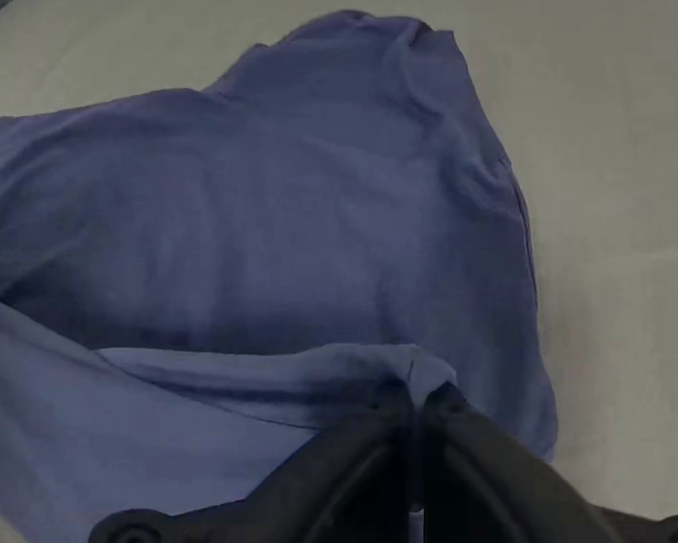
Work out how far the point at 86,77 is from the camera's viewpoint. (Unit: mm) 359 mm
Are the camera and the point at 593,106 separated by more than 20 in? no
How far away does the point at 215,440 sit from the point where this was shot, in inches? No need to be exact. 7 in
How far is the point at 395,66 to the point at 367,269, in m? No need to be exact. 0.13 m
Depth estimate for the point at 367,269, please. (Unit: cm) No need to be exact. 19 cm
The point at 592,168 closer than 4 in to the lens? no
